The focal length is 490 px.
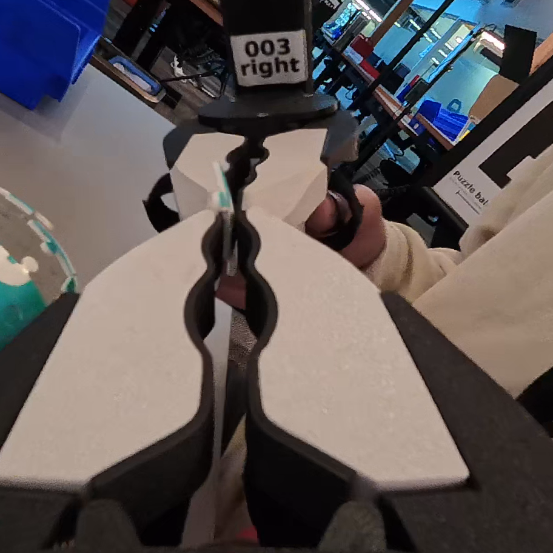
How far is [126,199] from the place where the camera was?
47.1 centimetres

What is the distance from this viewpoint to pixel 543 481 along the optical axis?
0.067m

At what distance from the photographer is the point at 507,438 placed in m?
0.072

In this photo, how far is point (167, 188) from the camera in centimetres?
26.7

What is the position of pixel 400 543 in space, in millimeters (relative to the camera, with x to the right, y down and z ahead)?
(14, 32, 62)

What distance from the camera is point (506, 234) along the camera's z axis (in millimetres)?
325

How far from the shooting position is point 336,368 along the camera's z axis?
8.1 centimetres

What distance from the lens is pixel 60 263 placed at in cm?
16.8

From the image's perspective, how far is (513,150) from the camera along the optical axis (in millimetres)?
732

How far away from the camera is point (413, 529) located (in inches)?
2.41

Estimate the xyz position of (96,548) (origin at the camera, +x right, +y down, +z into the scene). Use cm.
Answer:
(-2.1, 3.0, 5.5)
